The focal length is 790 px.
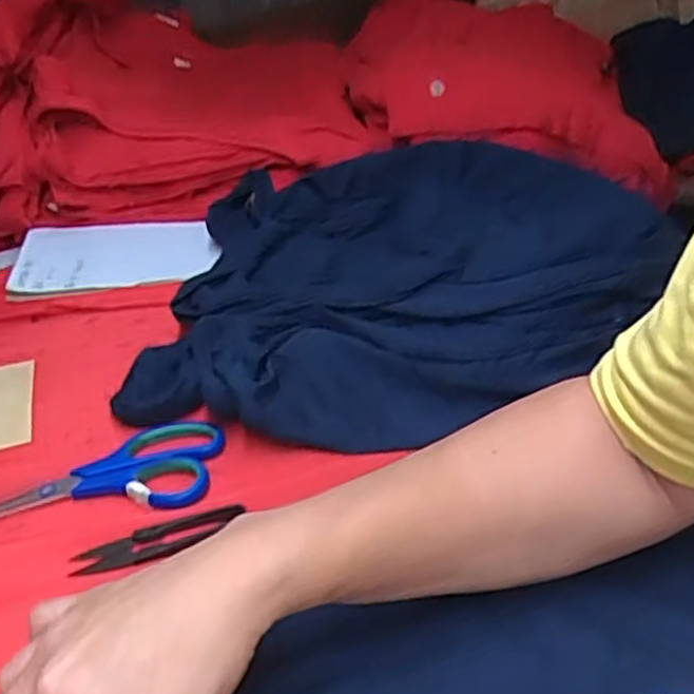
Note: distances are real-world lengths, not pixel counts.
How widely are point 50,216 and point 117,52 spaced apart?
360 mm

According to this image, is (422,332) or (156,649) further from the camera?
(422,332)

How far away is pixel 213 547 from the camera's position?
12.56 inches

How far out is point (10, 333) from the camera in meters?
0.67

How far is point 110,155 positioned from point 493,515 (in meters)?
0.60

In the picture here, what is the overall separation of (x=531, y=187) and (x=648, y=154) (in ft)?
1.05

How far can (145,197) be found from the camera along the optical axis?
793 millimetres

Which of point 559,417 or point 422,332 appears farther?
point 422,332

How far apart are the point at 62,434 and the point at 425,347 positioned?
260mm

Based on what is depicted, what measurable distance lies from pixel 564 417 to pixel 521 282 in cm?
21.9

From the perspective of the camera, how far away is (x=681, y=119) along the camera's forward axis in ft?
3.30

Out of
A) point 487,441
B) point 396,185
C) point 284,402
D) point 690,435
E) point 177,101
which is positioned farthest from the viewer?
point 177,101

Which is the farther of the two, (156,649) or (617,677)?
(617,677)

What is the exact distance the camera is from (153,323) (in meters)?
0.66

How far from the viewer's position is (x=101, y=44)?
1043 mm

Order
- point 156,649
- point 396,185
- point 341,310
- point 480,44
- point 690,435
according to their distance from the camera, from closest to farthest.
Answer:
1. point 156,649
2. point 690,435
3. point 341,310
4. point 396,185
5. point 480,44

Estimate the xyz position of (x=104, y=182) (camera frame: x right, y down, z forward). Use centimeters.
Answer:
(-24.0, -16.3, 77.9)

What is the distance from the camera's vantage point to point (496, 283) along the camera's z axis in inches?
22.63

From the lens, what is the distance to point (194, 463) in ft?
1.62

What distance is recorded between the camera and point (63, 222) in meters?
0.80

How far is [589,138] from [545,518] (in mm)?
655

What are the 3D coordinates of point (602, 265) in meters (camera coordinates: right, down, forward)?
(0.191, -0.061, 0.586)

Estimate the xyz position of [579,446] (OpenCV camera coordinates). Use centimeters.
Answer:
(10.7, 4.6, 36.1)
